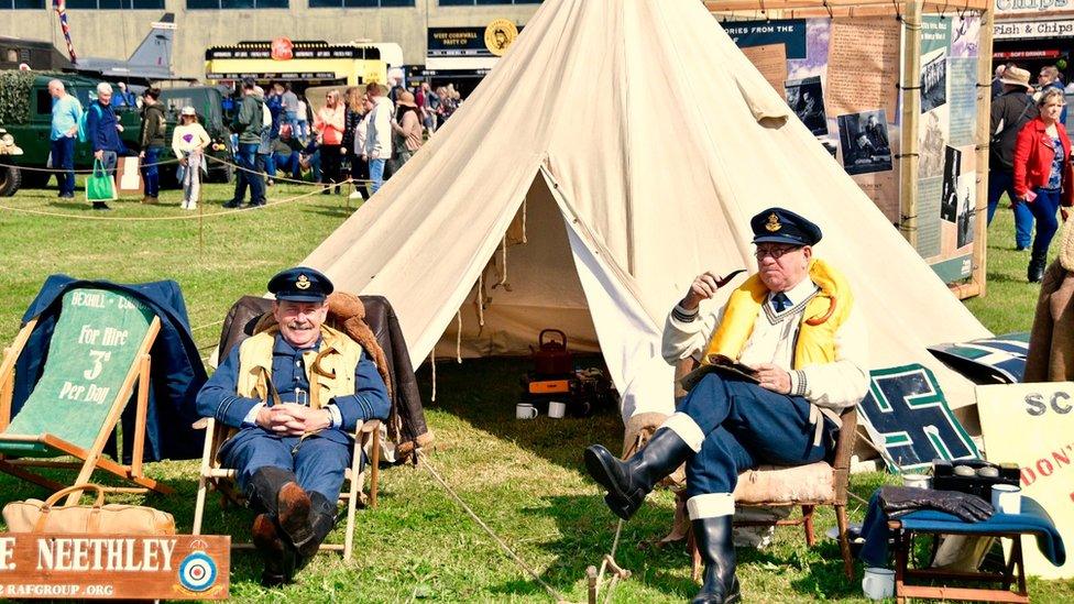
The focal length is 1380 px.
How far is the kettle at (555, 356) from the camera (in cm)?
874.2
